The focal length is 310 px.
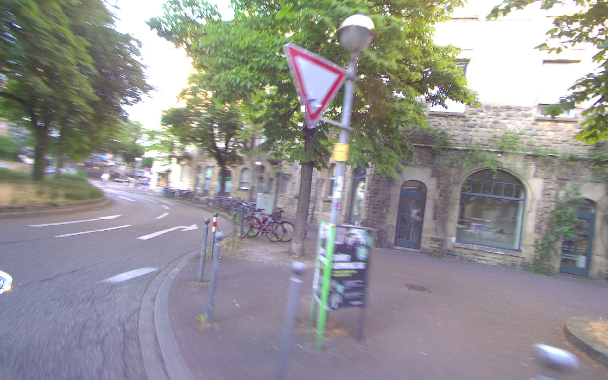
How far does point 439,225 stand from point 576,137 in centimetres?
680

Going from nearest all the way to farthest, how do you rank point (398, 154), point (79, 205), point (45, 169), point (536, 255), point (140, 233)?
point (398, 154) → point (140, 233) → point (536, 255) → point (79, 205) → point (45, 169)

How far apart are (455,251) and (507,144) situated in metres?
4.10

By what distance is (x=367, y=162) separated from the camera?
6.08 m

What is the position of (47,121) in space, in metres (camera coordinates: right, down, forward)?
(-11.80, -3.40, 14.31)

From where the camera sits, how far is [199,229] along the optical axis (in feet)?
38.6

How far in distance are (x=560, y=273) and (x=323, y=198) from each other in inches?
435

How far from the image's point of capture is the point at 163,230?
10042 mm

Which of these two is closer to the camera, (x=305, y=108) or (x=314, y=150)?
(x=305, y=108)

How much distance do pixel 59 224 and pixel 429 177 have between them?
483 inches

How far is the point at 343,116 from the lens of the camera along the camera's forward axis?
11.7ft

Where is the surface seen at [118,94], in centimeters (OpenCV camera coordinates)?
(-854, -458, 1430)

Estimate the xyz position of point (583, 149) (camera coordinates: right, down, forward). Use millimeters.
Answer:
(9631, -1631, 10837)

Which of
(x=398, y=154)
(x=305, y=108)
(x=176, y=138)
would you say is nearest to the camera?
(x=305, y=108)

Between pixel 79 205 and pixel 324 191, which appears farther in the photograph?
pixel 324 191

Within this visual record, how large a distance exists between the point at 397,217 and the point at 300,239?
5980 millimetres

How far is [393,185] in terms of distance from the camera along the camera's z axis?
12.3m

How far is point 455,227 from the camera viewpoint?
11.8 meters

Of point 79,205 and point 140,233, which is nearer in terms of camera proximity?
point 140,233

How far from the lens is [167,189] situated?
3179cm

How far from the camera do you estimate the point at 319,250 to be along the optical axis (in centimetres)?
989

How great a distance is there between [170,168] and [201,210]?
43.2ft

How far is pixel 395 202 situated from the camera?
487 inches
